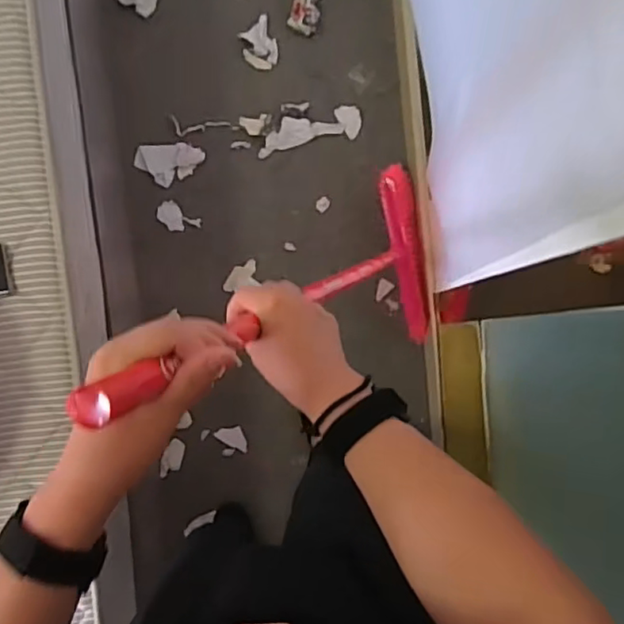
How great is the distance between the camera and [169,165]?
1270mm

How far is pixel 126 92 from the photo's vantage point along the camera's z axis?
125.8cm

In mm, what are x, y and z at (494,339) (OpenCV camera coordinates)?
(325, 59, 1153)

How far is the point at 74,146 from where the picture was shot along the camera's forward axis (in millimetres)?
967

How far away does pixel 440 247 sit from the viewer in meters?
1.159

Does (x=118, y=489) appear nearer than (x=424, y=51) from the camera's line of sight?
Yes

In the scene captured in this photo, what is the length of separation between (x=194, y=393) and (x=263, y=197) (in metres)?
0.993

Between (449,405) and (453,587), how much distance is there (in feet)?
2.876

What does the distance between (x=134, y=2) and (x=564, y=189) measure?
1.021 meters

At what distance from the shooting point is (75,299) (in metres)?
0.856

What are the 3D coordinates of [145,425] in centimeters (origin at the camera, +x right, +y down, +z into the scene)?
(-9.4, 6.4, 31.5)

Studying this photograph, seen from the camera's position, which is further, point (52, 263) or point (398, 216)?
point (398, 216)

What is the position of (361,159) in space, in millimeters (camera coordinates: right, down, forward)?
(89, -299, 1283)

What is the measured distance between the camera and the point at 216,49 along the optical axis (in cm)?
127.9

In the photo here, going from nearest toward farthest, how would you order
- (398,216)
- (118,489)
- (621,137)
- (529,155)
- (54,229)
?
(118,489) < (621,137) < (529,155) < (54,229) < (398,216)

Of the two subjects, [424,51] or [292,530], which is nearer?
[292,530]

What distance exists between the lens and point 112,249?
3.568 ft

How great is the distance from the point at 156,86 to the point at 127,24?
0.456 feet

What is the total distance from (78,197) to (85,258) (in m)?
0.097

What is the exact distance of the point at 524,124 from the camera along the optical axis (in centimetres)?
72.4

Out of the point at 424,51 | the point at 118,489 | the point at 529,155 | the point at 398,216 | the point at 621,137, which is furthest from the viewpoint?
the point at 398,216

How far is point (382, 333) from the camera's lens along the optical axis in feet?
4.119

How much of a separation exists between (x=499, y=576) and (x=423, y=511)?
6.1 cm
